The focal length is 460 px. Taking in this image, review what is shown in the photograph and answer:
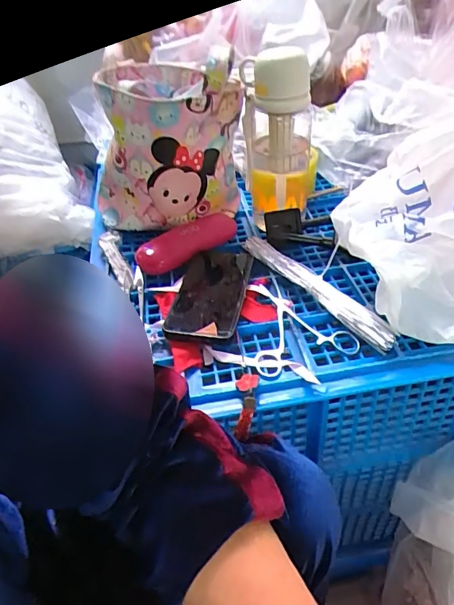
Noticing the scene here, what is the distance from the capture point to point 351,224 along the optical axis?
498 mm

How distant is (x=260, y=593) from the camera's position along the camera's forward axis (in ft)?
0.85

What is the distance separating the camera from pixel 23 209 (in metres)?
0.84

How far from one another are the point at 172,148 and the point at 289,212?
182mm

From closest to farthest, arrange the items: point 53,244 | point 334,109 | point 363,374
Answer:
point 363,374 < point 334,109 < point 53,244

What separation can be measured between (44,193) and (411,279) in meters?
0.69

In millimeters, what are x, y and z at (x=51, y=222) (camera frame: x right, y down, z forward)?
(-336, -153, 873)

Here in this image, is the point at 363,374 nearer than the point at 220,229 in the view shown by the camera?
Yes

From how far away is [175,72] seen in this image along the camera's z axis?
0.64 metres

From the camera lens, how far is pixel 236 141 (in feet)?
2.44

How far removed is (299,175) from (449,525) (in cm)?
46.2

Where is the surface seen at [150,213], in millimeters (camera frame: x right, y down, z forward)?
(-106, -123, 629)

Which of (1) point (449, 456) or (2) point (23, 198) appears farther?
(2) point (23, 198)

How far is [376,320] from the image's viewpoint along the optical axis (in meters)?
0.47

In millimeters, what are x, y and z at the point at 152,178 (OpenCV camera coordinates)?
(-95, -160, 587)

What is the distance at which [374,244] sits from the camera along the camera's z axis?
486 mm

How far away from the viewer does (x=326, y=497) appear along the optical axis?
1.257 ft

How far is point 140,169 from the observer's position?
1.927ft

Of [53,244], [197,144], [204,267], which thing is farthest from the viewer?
[53,244]

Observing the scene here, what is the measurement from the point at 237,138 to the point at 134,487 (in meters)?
0.58

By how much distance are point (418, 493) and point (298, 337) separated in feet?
0.68

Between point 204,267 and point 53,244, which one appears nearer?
point 204,267

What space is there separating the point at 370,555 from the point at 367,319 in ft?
1.60
